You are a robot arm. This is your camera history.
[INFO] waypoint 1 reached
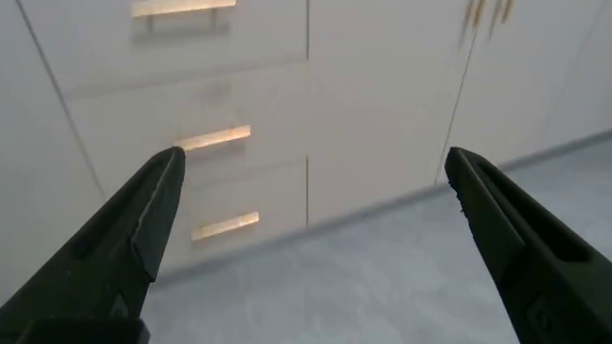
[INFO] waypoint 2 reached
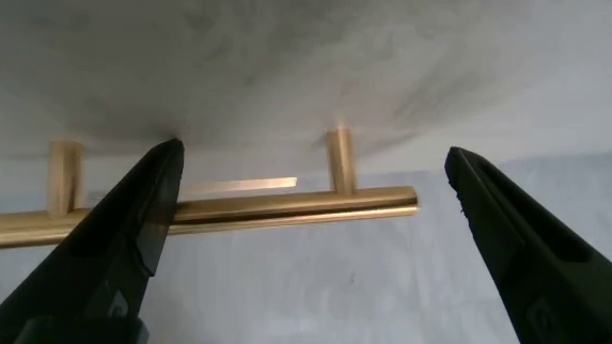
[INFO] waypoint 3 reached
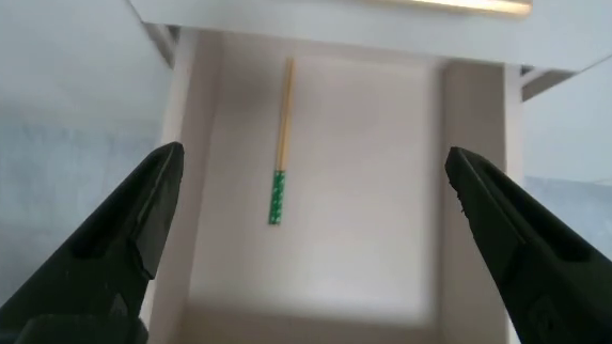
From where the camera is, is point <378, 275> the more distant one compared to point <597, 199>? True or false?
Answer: False
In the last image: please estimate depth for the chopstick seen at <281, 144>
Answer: 0.453 m
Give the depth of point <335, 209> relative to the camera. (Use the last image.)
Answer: 0.445 m
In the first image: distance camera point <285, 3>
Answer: 0.541 m
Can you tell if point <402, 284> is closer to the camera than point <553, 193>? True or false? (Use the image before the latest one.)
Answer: True
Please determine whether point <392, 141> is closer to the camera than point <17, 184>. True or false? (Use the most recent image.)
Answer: True
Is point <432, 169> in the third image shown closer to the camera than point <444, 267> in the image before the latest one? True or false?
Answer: True
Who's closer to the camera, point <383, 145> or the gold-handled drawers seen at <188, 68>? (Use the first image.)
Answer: The gold-handled drawers seen at <188, 68>
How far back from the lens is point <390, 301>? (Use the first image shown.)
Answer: 0.809 m
